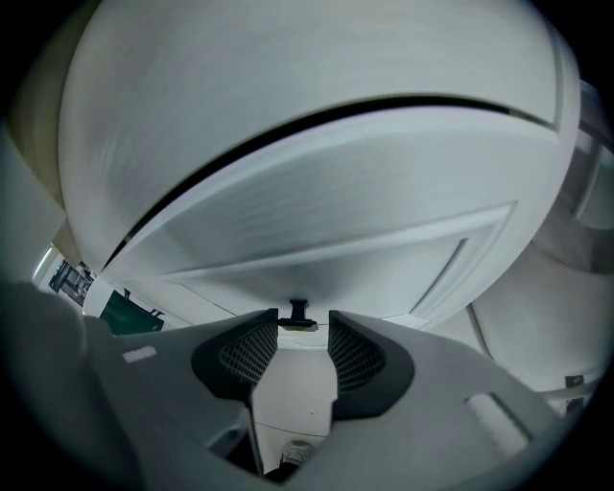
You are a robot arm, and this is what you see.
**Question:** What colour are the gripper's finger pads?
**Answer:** The finger pads are black.

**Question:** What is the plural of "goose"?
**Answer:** Geese

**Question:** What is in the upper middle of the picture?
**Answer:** It looks like the front of a cabinet, with a panelled door or drawer.

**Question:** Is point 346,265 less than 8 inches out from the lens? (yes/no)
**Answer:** yes

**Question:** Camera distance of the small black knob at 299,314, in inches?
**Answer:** Close to 4.3 inches.

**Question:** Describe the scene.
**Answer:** A two-fingered gripper with dark textured pads faces a white panelled cabinet front with a small black handle. The wide-angle lens bends the edges of the view, and the corners are black. A pale floor and part of a shoe can be seen near the bottom.

